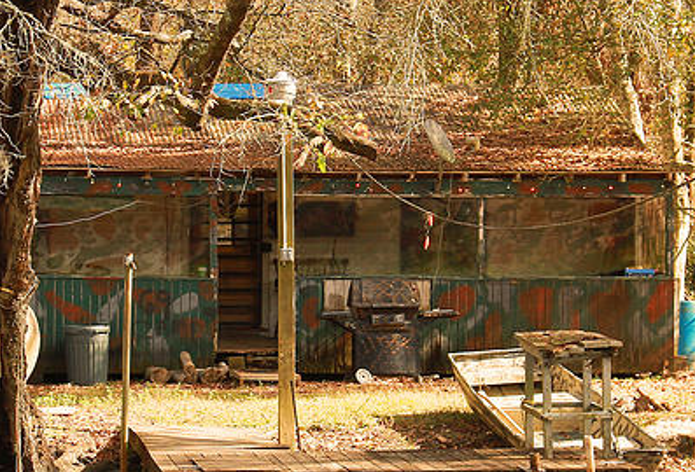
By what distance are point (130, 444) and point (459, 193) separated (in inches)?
260

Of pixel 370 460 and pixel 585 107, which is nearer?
pixel 370 460

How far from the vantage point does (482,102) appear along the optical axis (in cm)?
2032

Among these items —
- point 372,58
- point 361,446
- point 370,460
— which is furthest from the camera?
point 372,58

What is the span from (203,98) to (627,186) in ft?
27.1

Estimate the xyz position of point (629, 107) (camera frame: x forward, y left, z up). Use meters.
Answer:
(20.85, -3.48, 1.59)

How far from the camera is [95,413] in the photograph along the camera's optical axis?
16.0 m

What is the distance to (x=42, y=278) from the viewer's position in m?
18.6

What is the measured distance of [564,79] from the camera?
2086 cm

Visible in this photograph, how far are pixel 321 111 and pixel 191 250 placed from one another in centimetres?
671

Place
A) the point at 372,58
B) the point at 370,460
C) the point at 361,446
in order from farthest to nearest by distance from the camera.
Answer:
the point at 372,58, the point at 361,446, the point at 370,460

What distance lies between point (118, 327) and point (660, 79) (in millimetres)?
7376

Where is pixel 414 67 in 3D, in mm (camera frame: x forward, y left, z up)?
(13079, -518, 1325)

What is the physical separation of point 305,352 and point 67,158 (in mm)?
3524

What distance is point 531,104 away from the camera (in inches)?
793

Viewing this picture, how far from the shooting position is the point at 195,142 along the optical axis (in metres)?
19.1

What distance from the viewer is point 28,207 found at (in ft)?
41.3

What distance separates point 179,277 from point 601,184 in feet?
16.1

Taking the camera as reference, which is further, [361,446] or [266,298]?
[266,298]

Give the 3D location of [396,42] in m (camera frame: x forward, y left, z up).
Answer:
(14.67, -0.43, 1.70)

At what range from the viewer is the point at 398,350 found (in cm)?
1899

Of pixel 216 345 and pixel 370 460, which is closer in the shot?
pixel 370 460

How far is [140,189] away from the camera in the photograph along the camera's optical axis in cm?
1845
